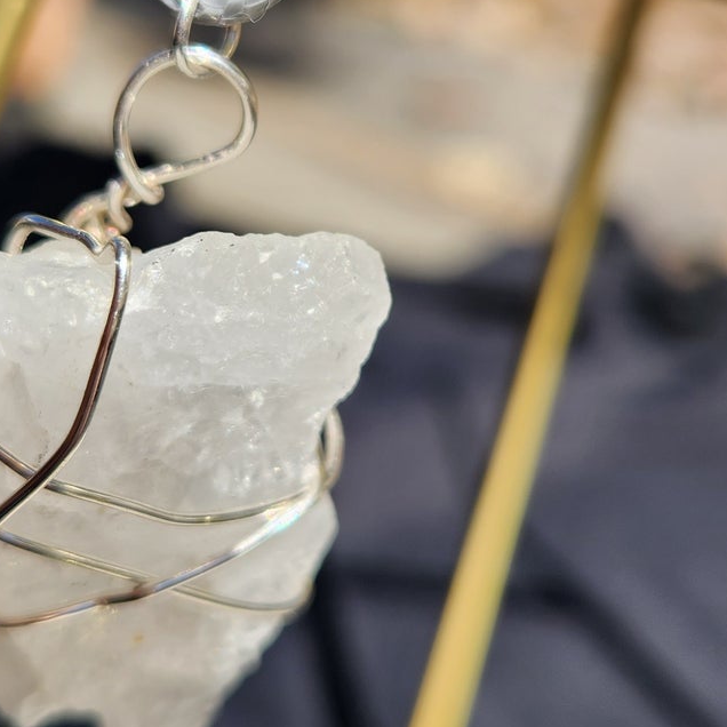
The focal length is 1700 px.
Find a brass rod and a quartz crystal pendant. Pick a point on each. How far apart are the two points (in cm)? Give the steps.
Brass rod: pixel (516, 448), depth ≈ 14.1 cm
Quartz crystal pendant: pixel (135, 448), depth ≈ 8.5 cm
Difference across the image ≈ 2.7 cm
Depth difference = 14.1 - 8.5 = 5.6 cm
Distance = √(difference across the image² + depth difference²) = √(2.7² + 5.6²) = 6.2 cm
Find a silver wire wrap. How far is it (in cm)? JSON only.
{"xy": [33, 479], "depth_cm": 8.0}
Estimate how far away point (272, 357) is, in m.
0.083
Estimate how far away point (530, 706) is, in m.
0.188
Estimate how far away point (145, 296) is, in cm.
8.2
